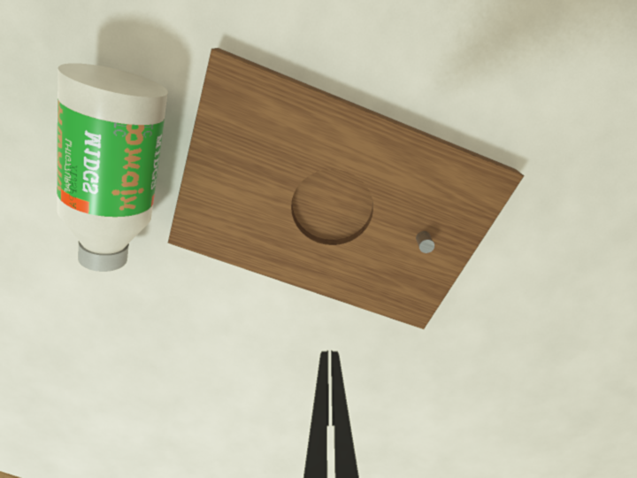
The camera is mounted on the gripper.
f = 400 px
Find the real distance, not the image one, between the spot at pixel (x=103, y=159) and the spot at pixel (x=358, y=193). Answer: About 15.2 centimeters.
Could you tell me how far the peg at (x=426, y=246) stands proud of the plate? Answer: About 1.3 centimeters.
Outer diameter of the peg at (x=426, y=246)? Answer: About 1.0 centimeters.
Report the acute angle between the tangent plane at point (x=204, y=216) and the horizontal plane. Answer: About 0°.
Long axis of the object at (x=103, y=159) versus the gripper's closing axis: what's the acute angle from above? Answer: About 71°.
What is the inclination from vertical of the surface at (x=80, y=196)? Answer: About 85°.
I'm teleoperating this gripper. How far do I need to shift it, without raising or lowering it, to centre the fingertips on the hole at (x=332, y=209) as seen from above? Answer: About 0.3 centimeters.
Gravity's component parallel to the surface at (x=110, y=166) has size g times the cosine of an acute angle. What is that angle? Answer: About 64°.
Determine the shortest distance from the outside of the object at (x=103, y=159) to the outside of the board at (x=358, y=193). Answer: About 1.3 centimeters.
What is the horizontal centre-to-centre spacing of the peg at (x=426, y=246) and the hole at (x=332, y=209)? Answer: About 6.5 centimeters.
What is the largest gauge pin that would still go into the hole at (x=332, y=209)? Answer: About 5.4 centimeters.
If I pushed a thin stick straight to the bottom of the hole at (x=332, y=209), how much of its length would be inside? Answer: About 0.8 centimeters.
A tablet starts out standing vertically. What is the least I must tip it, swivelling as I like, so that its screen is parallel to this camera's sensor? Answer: About 62°.
